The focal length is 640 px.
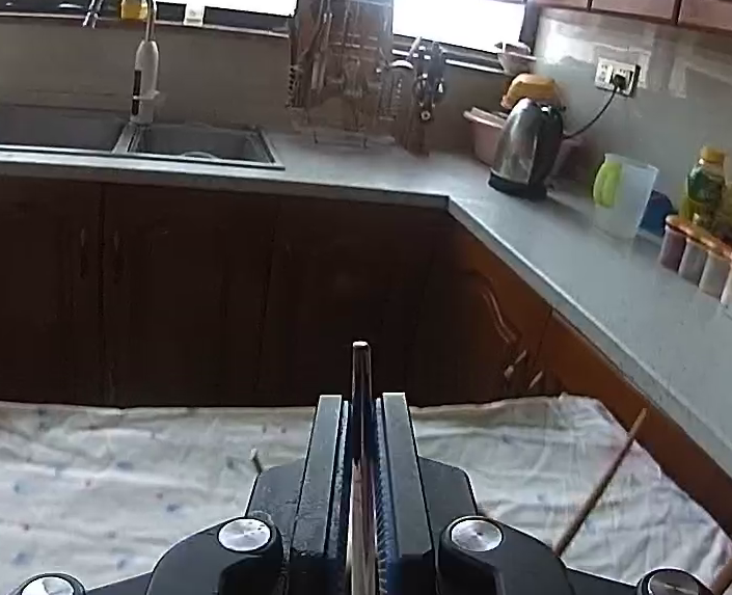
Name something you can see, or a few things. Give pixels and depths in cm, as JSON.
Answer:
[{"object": "cloth-covered tabletop", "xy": [23, 504], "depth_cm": 44.7}, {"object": "dark wooden cabinets", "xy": [116, 286], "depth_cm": 124.7}]

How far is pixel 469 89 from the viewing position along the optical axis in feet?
5.865

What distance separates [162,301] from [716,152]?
48.08 inches

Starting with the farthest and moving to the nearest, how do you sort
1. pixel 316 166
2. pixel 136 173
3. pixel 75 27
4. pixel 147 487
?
pixel 75 27 → pixel 316 166 → pixel 136 173 → pixel 147 487

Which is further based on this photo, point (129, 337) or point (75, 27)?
point (75, 27)

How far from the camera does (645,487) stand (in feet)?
2.002

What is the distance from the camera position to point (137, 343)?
51.86 inches

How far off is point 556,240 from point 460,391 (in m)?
0.350

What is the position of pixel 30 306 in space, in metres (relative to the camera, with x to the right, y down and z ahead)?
(-0.699, 0.029, 1.212)

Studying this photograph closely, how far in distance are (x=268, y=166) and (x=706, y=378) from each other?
94.2 cm

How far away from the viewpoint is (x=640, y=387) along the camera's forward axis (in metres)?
0.767

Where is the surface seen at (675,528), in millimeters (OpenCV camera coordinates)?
(306, 233, 555)

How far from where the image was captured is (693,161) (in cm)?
132.9

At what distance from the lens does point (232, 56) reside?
160.5cm

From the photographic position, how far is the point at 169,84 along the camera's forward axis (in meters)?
1.587

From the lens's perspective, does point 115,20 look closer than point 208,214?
No

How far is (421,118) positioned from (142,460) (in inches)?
51.87

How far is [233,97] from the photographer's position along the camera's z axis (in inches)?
64.87
